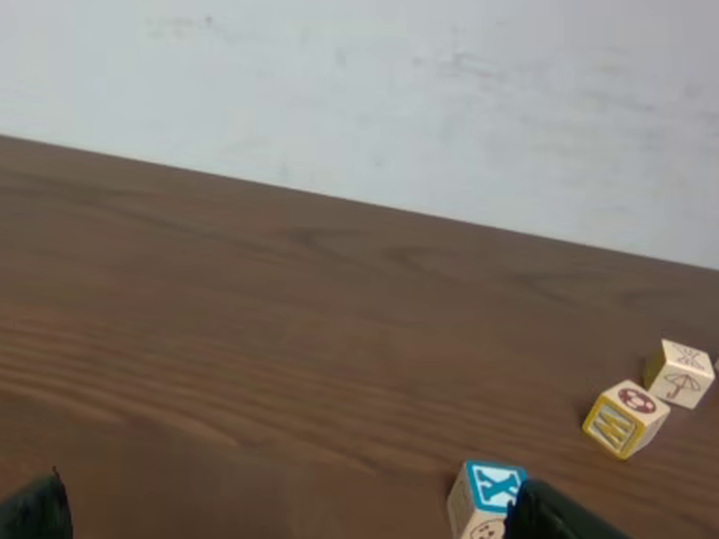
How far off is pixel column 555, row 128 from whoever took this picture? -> Approx. 22.6 inches
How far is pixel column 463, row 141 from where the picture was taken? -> Approx. 22.9 inches
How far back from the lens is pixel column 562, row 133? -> Approx. 22.7 inches
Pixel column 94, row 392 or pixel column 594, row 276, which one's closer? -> Pixel column 94, row 392
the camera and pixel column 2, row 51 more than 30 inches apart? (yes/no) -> No
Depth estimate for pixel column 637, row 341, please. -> Approx. 19.3 inches
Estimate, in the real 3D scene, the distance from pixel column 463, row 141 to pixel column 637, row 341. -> Approx. 9.0 inches
